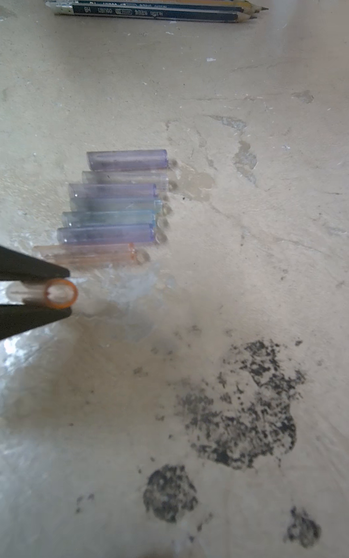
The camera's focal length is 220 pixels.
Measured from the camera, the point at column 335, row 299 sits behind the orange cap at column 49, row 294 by 3.1 centimeters.
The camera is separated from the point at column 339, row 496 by 8.3 centimeters.
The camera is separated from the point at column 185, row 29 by 22.9 centimeters.
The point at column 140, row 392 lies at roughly 9.8 centimeters from the camera.
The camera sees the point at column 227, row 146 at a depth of 16.3 centimeters.
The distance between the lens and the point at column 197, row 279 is 12.0 centimeters.
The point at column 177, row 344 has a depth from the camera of 10.6 centimeters.
